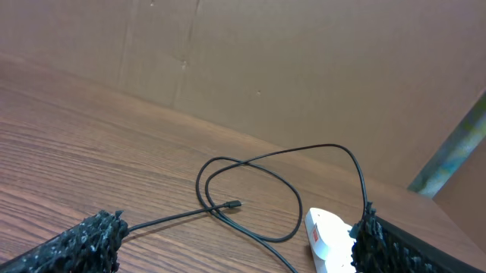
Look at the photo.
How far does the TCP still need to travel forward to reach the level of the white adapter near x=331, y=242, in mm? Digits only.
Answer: 154
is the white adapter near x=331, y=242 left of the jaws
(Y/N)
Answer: N
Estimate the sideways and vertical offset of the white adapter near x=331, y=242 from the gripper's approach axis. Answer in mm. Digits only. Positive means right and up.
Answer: 113, -179
